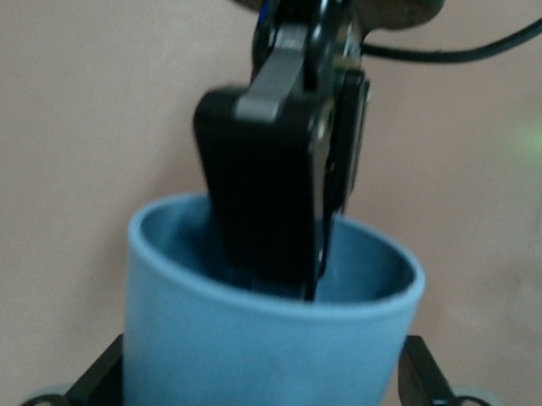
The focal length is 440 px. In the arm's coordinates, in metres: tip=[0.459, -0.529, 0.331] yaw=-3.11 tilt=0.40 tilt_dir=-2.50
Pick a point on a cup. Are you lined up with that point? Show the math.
Cup: pixel (263, 373)
Going straight down, the gripper lands at: (271, 361)
Offset right in the picture ≈ -0.019 m
Offset up in the picture ≈ 0.012 m (measured parallel to the ground, though from here the point appears below the landing spot)
Picture right, in the arm's axes = (cos(yaw), sin(yaw)) = (cos(-3.11), sin(-3.11)) = (-1.000, -0.032)
Picture up, in the arm's axes = (-sin(yaw), cos(yaw)) = (0.032, -1.000)
Move = offset right * picture right + offset up * picture up = -0.019 * (-1.000, -0.032) + 0.012 * (0.032, -1.000) = (0.019, -0.011) m
Target = tip + move = (0.459, -0.529) + (0.019, -0.011) = (0.478, -0.540) m
Distance to move = sqrt(0.019^2 + (-0.011)^2) = 0.022 m
Lined up (within 0.02 m)? 0.022 >= 0.02, so no
